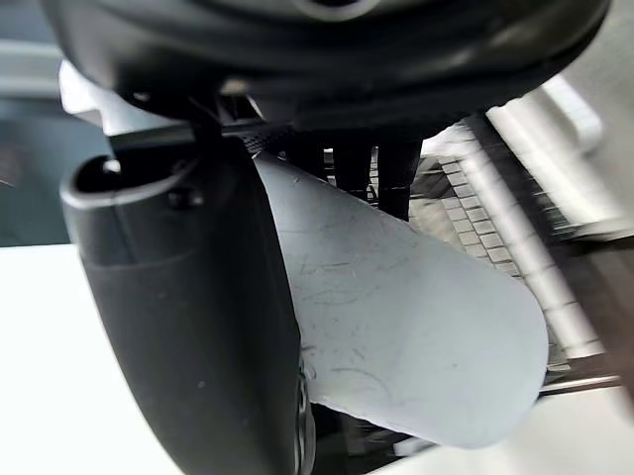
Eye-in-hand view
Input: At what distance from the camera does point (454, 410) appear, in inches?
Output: 3.8 in
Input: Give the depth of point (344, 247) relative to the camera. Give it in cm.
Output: 9.5 cm
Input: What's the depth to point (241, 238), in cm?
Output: 5.5 cm
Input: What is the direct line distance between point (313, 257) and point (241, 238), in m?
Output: 0.039 m
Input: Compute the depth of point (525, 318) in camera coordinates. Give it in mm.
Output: 104 mm
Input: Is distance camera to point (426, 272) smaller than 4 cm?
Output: no
